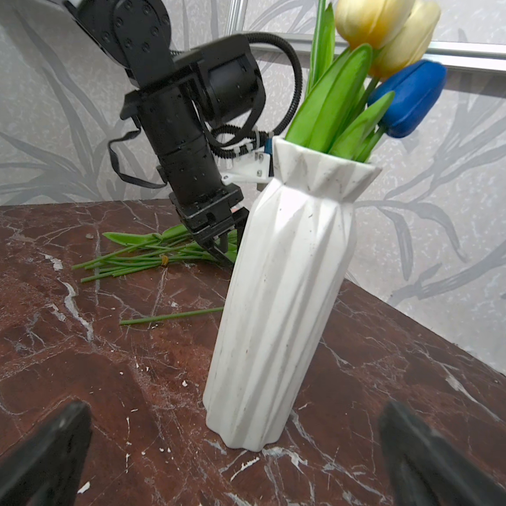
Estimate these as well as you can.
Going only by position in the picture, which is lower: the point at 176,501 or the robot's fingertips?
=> the point at 176,501
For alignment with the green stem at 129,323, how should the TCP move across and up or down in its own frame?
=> 12.1 centimetres to the left, 15.5 centimetres down
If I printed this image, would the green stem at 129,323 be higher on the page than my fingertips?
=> yes
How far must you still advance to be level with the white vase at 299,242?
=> ~10.4 centimetres
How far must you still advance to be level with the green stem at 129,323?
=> ~22.3 centimetres
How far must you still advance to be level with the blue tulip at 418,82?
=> ~13.1 centimetres
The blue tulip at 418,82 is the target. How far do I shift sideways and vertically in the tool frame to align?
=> 11.1 centimetres to the right, 9.0 centimetres up
